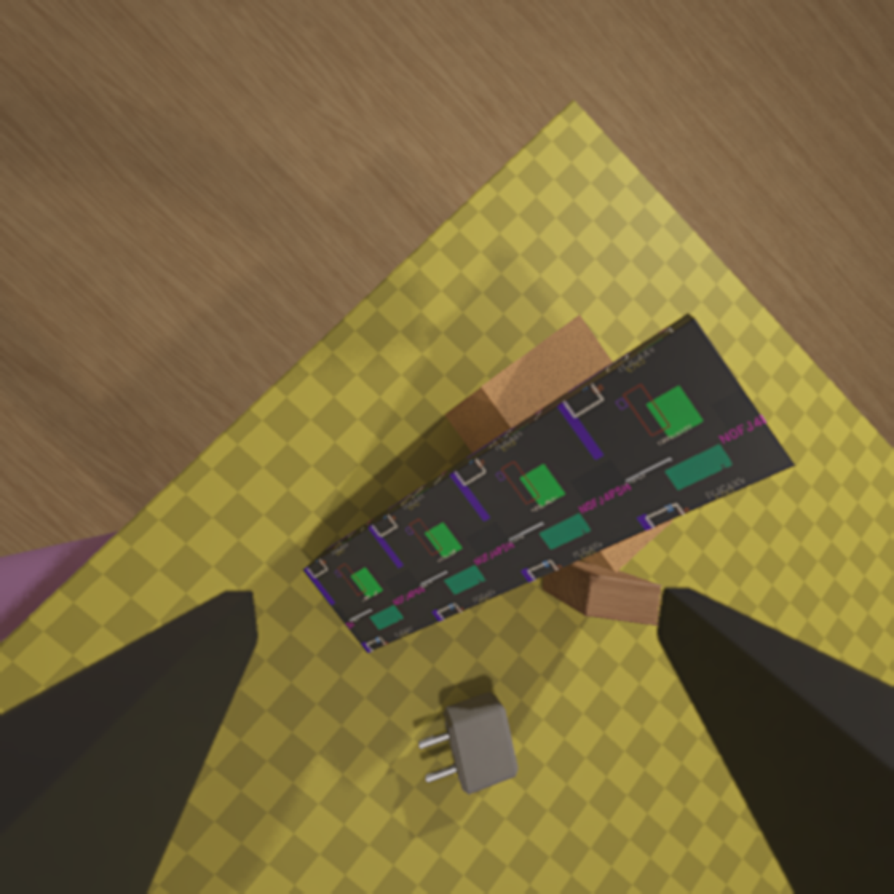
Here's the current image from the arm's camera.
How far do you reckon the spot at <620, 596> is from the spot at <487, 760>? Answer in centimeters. Approx. 11.8cm
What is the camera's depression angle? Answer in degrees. Approx. 78 deg
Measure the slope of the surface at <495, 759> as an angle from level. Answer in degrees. Approx. 0 deg
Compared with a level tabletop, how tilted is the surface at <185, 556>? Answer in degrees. Approx. 0 deg
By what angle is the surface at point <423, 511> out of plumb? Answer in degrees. Approx. 50 deg
